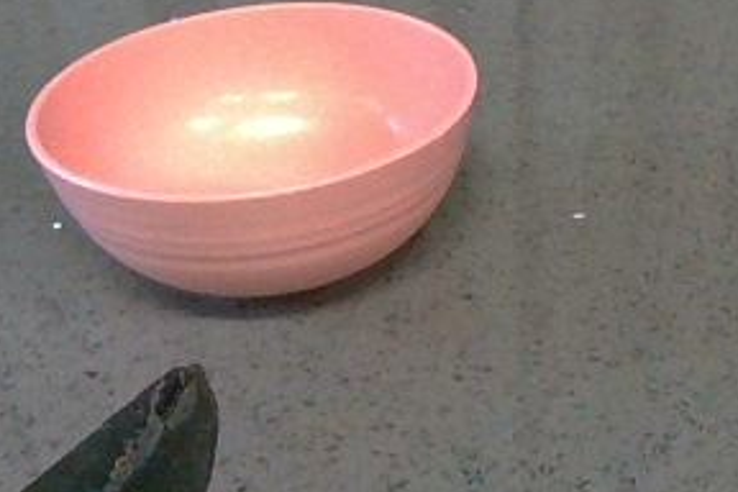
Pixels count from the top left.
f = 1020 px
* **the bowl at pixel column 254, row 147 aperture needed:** 4.6 inches
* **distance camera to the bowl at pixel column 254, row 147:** 14.9 inches
